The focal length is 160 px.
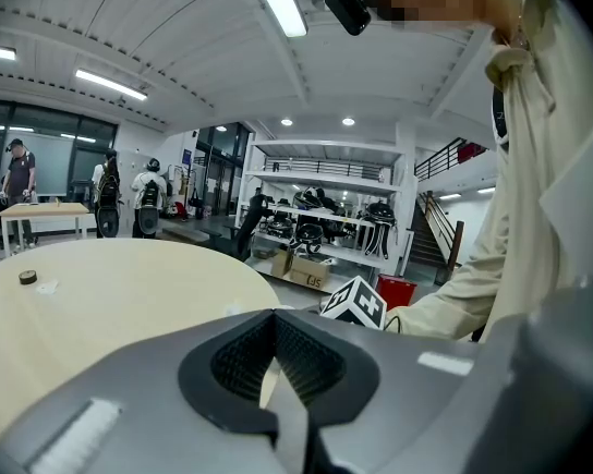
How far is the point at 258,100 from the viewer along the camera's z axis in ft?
7.825

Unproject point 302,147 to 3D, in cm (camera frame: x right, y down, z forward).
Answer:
(9.9, -119.2, 203.4)

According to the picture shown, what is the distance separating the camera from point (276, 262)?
2.048m

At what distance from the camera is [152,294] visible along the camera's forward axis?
33.4 cm

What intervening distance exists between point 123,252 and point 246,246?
131.7 centimetres

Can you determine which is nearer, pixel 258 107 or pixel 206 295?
pixel 206 295

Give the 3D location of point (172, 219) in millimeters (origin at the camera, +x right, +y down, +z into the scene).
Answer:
(-3518, -490, 3919)

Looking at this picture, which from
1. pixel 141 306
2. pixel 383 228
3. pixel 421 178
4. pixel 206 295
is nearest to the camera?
pixel 141 306

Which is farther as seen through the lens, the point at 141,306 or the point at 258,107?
the point at 258,107

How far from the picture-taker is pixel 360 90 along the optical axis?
187.3 cm

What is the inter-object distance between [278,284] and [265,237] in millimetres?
650

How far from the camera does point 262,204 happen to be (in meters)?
1.709

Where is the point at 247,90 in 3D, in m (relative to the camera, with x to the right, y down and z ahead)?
(-0.740, -2.430, 2.090)

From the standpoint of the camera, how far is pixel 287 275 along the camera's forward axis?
2.081 m

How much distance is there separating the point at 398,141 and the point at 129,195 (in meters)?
5.139

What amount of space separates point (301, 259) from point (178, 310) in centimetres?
163.0

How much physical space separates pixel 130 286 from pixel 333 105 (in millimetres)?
3132

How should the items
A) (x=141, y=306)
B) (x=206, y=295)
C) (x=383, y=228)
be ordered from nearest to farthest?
(x=141, y=306)
(x=206, y=295)
(x=383, y=228)

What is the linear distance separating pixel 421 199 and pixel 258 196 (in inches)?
280.17

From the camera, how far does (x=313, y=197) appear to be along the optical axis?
225.2cm

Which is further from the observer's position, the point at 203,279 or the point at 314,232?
the point at 314,232

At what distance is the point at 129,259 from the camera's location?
1.422ft

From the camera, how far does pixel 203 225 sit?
4.075 meters
